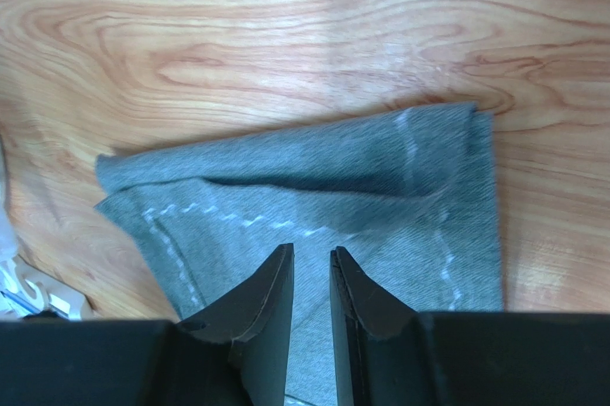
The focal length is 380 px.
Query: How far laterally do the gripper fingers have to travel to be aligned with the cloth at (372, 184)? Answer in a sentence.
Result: It's 2.7 centimetres to the right.
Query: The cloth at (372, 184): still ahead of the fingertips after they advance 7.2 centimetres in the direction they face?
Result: nope
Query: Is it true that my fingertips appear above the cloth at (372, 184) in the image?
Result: Nope.
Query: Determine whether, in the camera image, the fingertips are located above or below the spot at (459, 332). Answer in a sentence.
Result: The fingertips appear above the spot at (459, 332) in the camera image.
